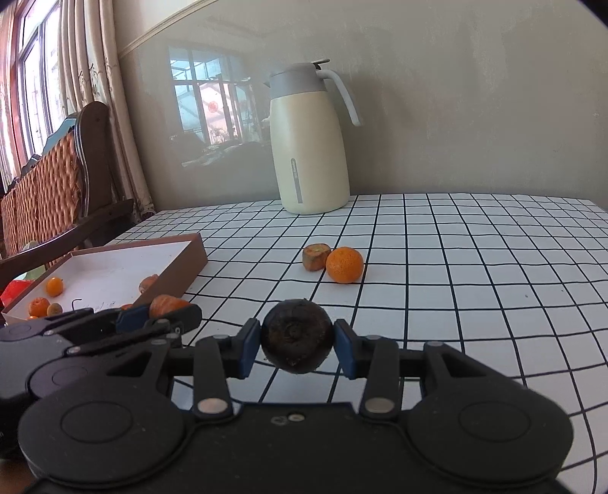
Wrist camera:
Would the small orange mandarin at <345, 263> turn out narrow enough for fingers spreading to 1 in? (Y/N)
N.
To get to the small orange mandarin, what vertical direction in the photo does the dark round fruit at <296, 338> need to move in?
Up.
